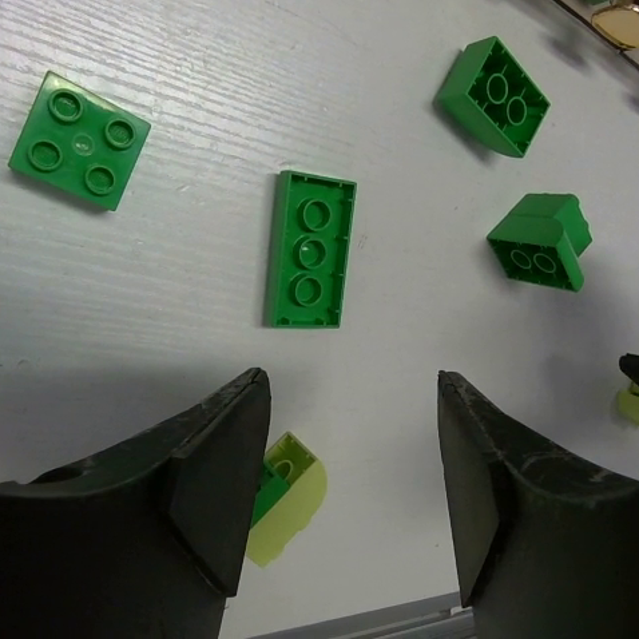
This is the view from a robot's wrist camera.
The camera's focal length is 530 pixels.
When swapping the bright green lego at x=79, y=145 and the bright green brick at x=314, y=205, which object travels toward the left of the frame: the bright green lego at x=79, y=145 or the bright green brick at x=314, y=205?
The bright green brick
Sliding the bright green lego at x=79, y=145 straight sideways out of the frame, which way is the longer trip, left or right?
Right
